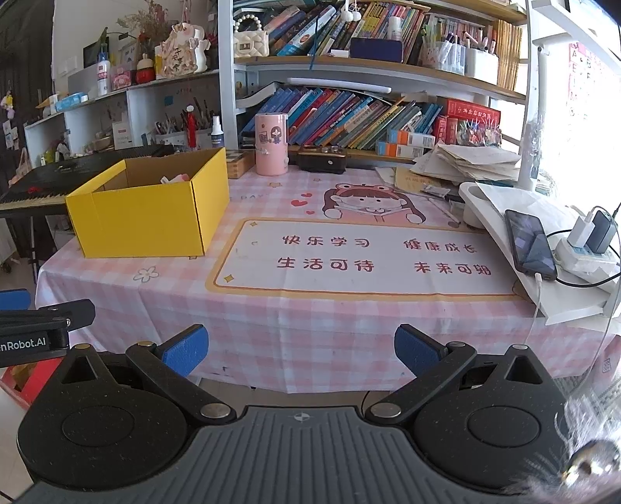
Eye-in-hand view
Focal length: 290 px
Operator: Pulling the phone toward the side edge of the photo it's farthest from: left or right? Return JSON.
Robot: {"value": "left"}
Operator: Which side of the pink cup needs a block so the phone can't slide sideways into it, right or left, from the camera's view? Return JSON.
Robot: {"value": "right"}
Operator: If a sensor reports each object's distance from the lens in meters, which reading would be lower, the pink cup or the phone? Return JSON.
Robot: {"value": "the phone"}
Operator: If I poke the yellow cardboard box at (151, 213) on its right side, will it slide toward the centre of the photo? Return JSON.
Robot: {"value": "no"}
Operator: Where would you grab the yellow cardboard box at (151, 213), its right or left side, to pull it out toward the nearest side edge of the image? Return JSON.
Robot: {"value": "left"}
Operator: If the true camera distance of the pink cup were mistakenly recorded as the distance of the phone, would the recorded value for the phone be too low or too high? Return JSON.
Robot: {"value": "too high"}
